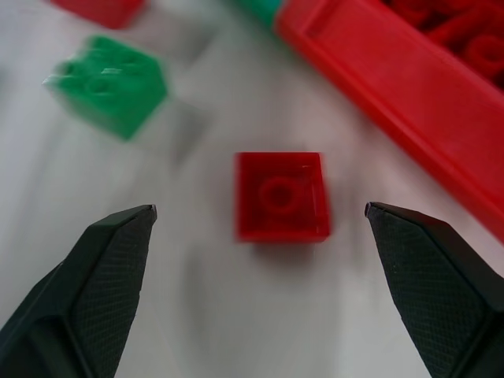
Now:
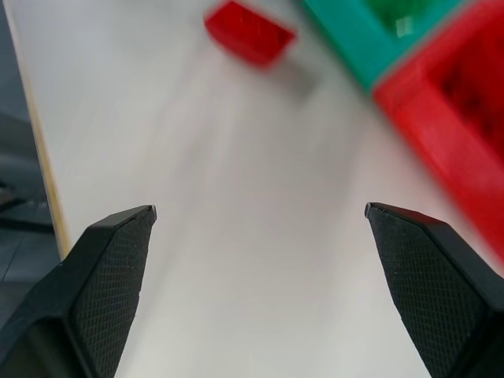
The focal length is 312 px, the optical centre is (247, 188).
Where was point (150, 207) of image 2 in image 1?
on the gripper
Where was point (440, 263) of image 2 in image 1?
on the gripper
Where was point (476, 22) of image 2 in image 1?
out of view
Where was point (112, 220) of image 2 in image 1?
on the gripper
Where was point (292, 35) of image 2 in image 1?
out of view
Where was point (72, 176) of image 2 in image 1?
out of view
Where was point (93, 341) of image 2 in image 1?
on the gripper
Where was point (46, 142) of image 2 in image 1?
out of view
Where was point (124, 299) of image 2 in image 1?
on the gripper
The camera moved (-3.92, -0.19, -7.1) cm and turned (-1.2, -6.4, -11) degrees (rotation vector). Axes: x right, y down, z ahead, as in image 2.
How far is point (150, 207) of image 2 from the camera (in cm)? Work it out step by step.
Match in image 1: it moves with the camera, so can't triangulate
Estimated depth: about 10.2 cm
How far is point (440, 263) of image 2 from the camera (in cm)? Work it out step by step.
Match in image 1: it moves with the camera, so can't triangulate
Estimated depth: about 6.7 cm
